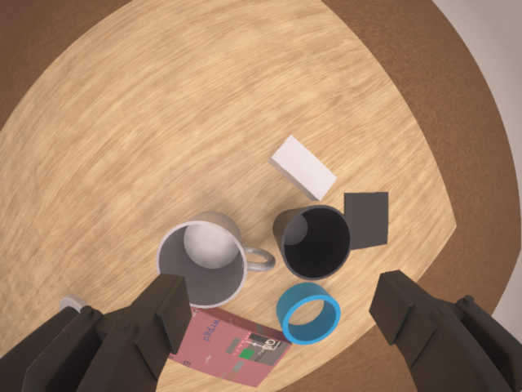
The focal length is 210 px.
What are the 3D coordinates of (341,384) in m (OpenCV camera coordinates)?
(0.744, 1.741, 1.294)

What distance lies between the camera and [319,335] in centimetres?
26.9

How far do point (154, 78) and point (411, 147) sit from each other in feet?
1.607

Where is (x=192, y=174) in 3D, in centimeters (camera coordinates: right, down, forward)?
(-9.8, -3.1, 28.7)

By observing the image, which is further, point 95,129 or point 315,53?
point 315,53

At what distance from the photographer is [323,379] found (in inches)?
49.80

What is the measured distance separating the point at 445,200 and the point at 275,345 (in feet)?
1.551

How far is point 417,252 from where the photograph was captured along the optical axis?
1.129ft

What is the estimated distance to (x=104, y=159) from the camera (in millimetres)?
267

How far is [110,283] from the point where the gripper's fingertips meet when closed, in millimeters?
340

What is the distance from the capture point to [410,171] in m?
0.339

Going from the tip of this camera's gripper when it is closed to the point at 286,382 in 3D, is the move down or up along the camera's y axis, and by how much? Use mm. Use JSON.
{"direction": "down", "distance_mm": 339}

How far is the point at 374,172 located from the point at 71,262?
0.566m

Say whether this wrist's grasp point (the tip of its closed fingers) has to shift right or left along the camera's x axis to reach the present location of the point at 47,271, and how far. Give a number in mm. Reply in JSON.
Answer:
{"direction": "left", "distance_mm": 435}

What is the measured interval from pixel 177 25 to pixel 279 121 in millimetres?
274

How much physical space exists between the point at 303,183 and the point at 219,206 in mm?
122

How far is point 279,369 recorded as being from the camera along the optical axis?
0.307 m

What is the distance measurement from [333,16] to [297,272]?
0.493 meters

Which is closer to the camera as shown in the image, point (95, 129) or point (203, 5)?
point (95, 129)

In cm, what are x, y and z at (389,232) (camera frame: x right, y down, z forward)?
(23.5, 6.6, 33.2)

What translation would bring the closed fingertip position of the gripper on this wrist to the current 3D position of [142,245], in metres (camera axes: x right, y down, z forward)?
(-0.189, 0.032, 0.200)

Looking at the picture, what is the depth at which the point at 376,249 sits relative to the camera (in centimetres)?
32.8

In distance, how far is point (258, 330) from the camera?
0.276m

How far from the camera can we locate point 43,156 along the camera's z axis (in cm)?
24.4
